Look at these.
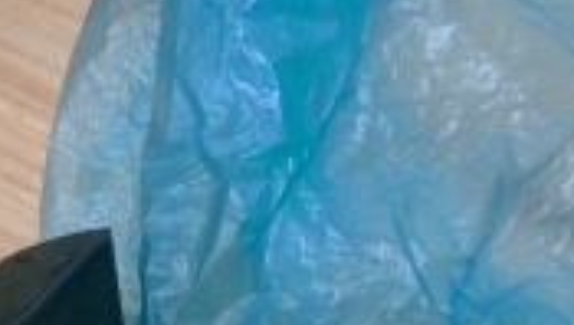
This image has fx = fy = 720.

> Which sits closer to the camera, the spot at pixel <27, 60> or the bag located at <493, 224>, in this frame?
the bag located at <493, 224>
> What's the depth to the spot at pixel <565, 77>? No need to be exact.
110 mm
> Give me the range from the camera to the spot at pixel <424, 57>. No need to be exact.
117 mm
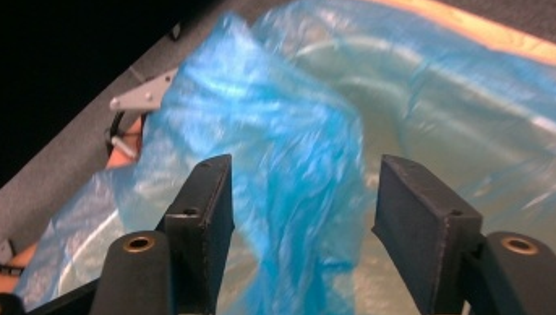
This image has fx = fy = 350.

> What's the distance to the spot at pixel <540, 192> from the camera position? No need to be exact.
361 mm
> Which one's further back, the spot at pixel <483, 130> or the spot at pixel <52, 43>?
the spot at pixel <52, 43>
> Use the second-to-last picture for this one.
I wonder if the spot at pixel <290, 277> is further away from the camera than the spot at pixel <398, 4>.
no
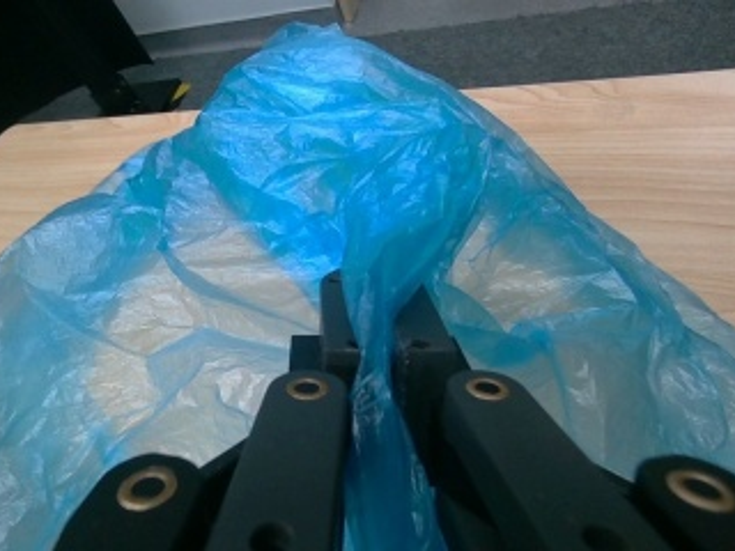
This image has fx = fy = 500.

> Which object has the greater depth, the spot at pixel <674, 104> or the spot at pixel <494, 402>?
the spot at pixel <674, 104>
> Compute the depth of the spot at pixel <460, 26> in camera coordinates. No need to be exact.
1371 mm
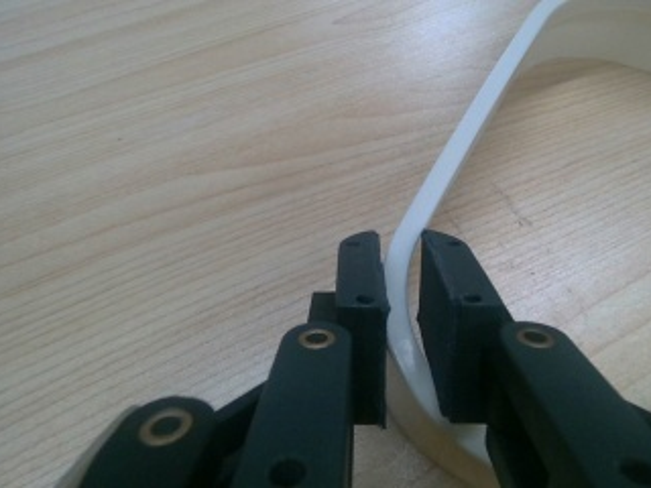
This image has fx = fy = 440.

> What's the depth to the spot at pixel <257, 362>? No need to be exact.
125 mm
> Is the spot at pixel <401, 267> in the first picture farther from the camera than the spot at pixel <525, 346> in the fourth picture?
yes
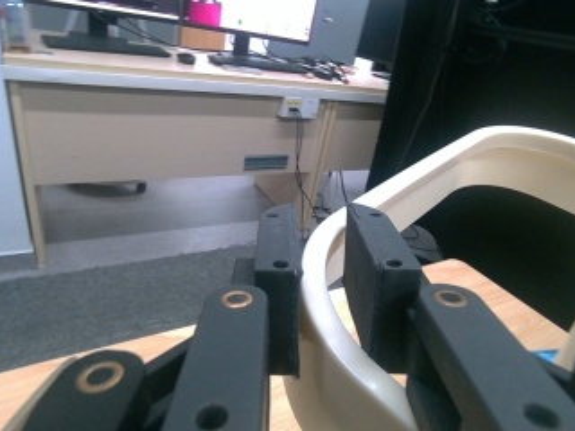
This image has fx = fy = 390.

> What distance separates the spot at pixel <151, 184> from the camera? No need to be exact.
2079 mm
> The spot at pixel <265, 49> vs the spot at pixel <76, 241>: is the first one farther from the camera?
yes
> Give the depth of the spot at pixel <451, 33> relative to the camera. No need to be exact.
1329 mm
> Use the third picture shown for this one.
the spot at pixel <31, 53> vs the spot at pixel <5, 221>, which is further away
the spot at pixel <31, 53>
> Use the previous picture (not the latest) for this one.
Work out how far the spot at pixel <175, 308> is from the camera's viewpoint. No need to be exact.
136 mm
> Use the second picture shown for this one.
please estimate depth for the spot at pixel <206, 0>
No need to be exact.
1532 mm
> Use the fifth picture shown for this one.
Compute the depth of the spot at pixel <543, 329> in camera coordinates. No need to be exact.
644 mm
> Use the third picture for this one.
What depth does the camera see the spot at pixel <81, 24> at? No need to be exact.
1384 mm
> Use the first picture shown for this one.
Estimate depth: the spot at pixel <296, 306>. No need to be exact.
90 mm
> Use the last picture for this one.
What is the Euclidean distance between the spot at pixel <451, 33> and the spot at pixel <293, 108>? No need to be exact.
618 mm
